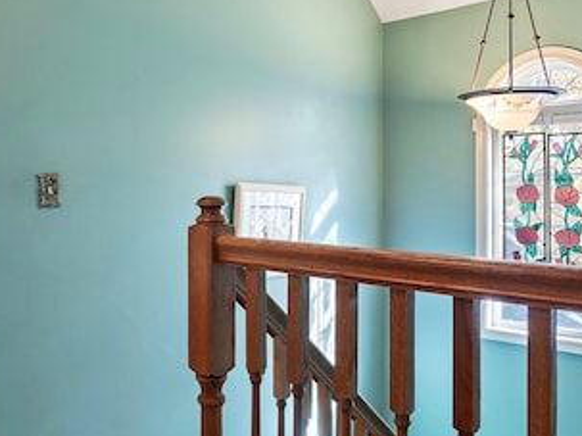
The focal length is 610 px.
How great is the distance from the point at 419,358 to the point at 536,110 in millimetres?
1937

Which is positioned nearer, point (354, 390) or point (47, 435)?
point (354, 390)

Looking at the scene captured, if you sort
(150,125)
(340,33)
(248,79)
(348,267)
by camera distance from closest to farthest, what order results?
(348,267)
(150,125)
(248,79)
(340,33)

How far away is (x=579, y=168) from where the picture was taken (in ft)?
12.2

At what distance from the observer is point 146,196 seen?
99.4 inches

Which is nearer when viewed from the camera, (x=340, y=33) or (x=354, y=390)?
(x=354, y=390)

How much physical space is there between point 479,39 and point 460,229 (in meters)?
1.21

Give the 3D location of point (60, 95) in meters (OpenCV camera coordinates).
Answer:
(-0.85, -0.45, 2.16)

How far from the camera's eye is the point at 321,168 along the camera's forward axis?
3750 mm

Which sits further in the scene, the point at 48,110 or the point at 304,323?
the point at 48,110

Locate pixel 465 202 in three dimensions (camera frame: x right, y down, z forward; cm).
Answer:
(110, -10, 405)

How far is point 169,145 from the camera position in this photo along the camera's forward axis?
2658mm

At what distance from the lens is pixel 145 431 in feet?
8.26

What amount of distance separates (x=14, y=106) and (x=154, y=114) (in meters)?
0.68

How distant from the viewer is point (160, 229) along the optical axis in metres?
2.59

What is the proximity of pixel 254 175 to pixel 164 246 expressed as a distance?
2.56 feet

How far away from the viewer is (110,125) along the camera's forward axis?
2.35 metres

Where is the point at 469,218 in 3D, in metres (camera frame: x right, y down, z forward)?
(1.12, 0.00, 4.03)

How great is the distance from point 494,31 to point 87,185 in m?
2.84

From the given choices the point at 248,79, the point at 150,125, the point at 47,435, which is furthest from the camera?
the point at 248,79

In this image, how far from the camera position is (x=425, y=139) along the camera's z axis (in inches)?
166

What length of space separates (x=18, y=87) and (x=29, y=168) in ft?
0.92

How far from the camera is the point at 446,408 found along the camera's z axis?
13.5 feet
